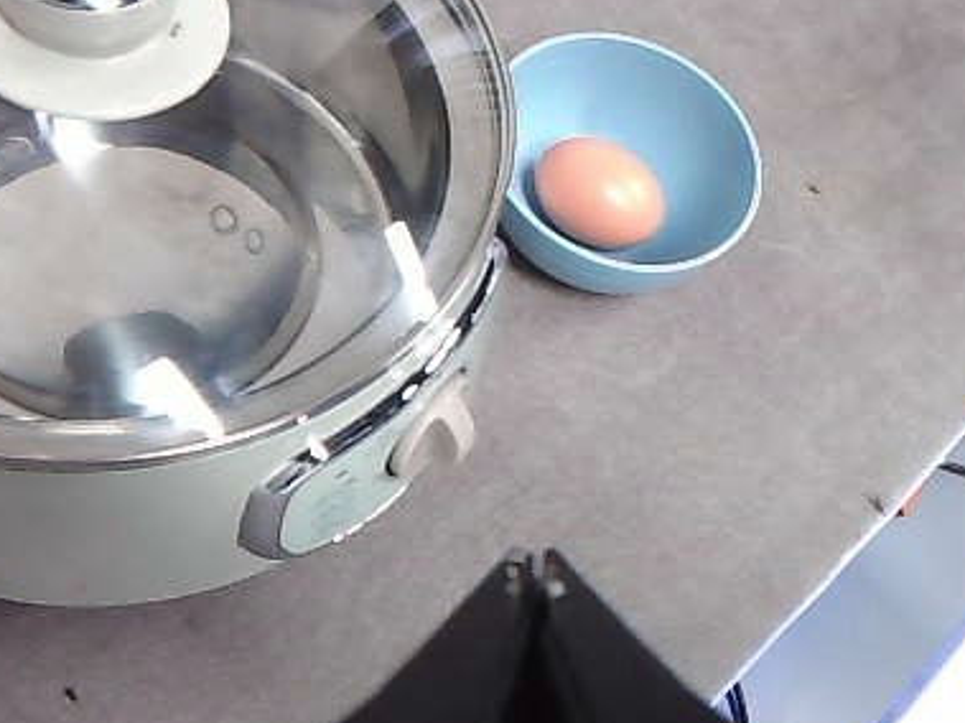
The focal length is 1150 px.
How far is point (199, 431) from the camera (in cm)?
28.8
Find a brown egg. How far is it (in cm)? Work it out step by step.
Position in the image: (597, 192)
Edges: (549, 145), (643, 238)
Size in pixels = √((643 - 549)² + (238 - 145)²) = 132 px
True size ≈ 5.6 cm
Distance from the camera = focal length · true size / size in pixels = 1150 · 5.6 / 132 = 48.8 cm
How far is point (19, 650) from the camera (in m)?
0.387
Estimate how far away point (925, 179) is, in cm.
57.5
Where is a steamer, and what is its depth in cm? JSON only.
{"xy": [85, 484], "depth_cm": 28.6}
